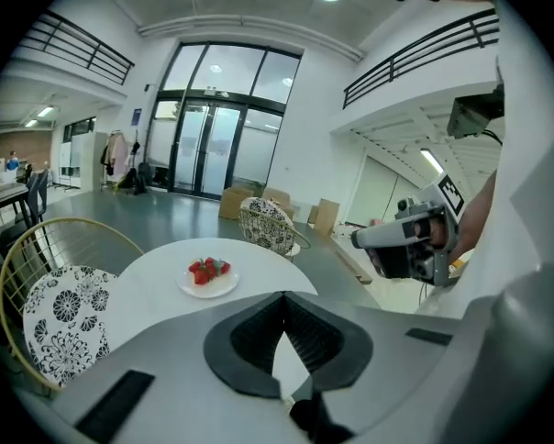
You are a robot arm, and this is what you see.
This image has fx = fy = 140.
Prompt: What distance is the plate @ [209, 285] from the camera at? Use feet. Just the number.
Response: 0.9

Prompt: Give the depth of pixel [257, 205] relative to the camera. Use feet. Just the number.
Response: 2.3

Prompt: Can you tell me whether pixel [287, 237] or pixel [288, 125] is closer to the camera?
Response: pixel [287, 237]

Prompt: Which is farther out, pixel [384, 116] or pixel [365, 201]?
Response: pixel [365, 201]

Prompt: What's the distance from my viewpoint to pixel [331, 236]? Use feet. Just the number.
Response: 11.7

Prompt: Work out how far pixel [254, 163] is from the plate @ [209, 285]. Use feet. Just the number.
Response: 11.2

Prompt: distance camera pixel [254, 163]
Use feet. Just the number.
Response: 10.7

